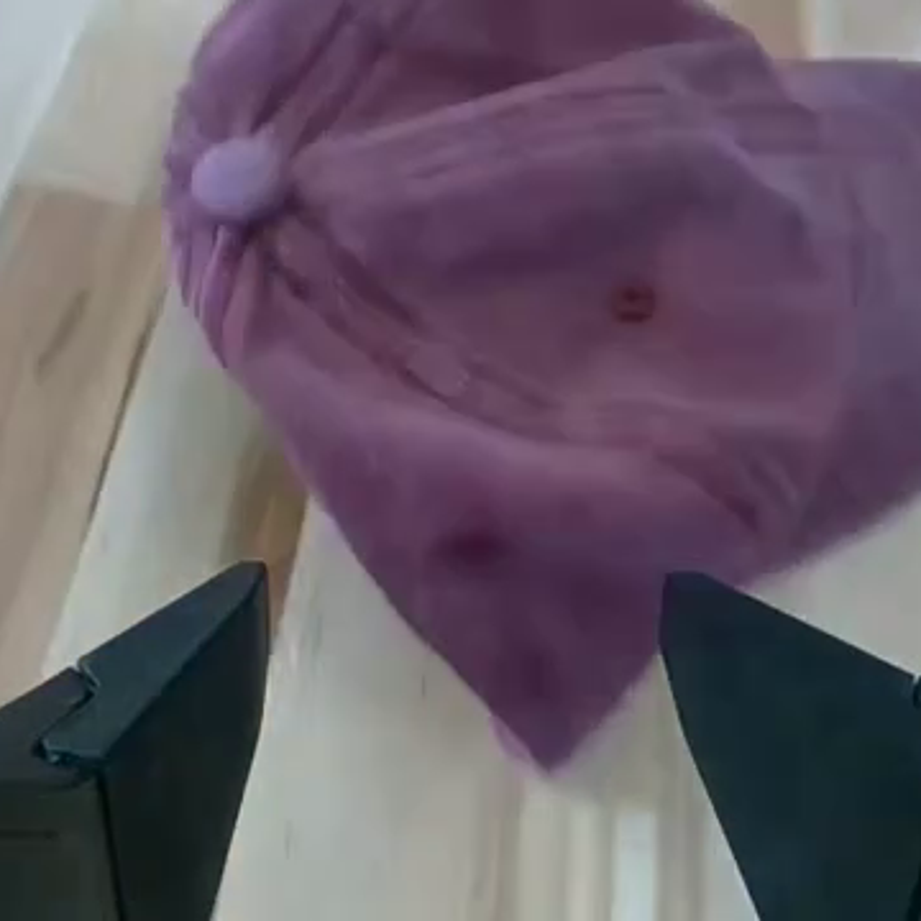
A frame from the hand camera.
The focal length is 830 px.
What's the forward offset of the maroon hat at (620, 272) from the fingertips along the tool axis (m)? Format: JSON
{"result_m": 0.053}
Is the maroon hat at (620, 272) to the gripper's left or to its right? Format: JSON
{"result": "right"}
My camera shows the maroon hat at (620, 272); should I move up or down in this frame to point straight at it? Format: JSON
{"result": "up"}
